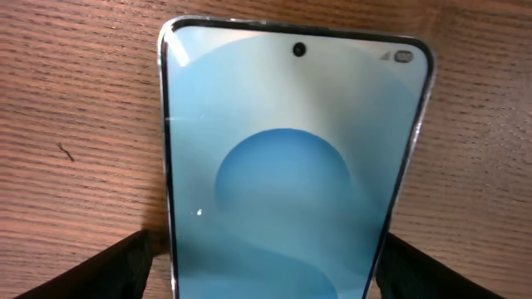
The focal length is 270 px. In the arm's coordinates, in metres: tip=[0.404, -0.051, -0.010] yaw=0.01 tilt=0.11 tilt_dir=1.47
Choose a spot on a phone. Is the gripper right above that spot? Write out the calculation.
Phone: at (294, 100)
Spot straight below the gripper: (263, 245)
Gap right in the image ≈ 0.009 m
Gap up in the image ≈ 0.052 m
Image right, in the arm's axes = (cos(yaw), sin(yaw)) = (cos(0.01), sin(0.01)) = (1.000, 0.010)
Image up, in the arm's axes = (-sin(yaw), cos(yaw)) = (-0.010, 1.000)
Move = gap right × image right + gap up × image up = 0.009 × (1.000, 0.010) + 0.052 × (-0.010, 1.000) = (0.008, 0.052) m
New position = tip + move = (0.404, -0.051) + (0.008, 0.052) = (0.412, 0.001) m
Distance to move = √(0.008² + 0.052²) = 0.053 m
Lined up (within 0.02 m)? 0.053 ≥ 0.02, so no
